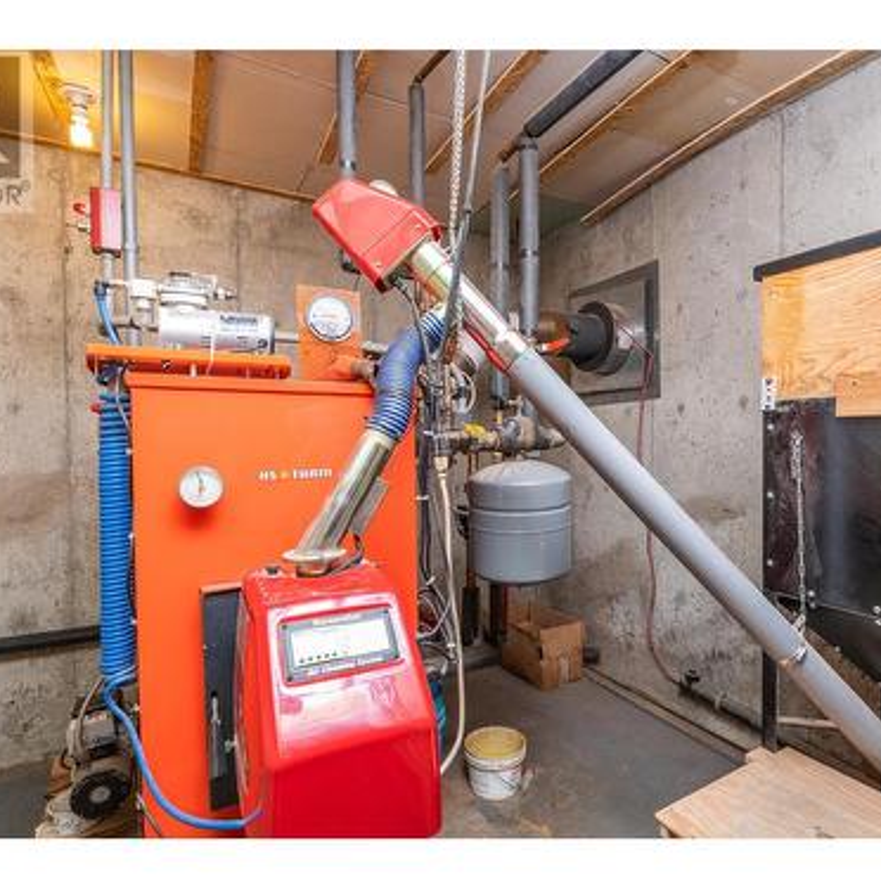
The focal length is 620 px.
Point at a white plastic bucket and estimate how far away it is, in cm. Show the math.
Location: (496, 761)
Opposite edges: (493, 799), (496, 725)
Span in the image = sqrt((496 - 493)^2 + (799 - 725)^2) = 74 px
Real span ≈ 19.0 cm
Distance = focal length * real span / span in the image = 620 * 19.0 / 74 = 159.2 cm
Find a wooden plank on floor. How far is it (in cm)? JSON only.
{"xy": [792, 804], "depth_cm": 115.2}
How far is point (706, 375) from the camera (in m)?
1.912
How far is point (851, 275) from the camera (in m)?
1.114
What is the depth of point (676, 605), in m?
2.044
